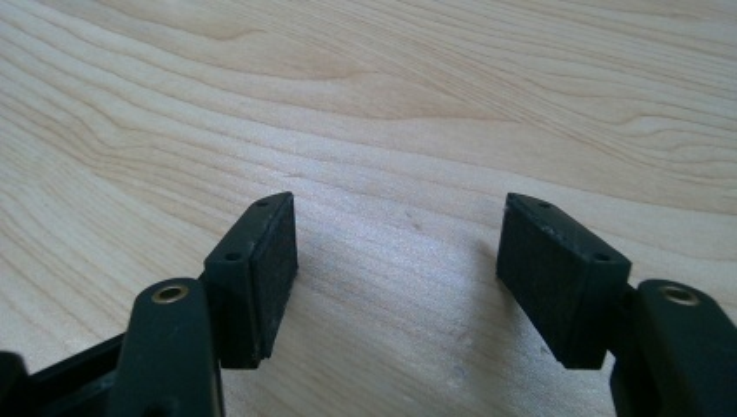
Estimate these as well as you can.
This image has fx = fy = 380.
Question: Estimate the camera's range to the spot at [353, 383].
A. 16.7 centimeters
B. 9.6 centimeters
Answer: B.

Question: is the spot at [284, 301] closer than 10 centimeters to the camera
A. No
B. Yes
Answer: B.

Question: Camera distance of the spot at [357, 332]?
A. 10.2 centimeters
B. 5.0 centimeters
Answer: A.

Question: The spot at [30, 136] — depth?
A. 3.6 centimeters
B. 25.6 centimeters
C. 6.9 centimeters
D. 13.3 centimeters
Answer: D.

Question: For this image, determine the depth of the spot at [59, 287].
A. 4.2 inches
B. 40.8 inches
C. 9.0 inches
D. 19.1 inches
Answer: A.

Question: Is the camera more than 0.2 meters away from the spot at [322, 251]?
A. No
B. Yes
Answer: A.

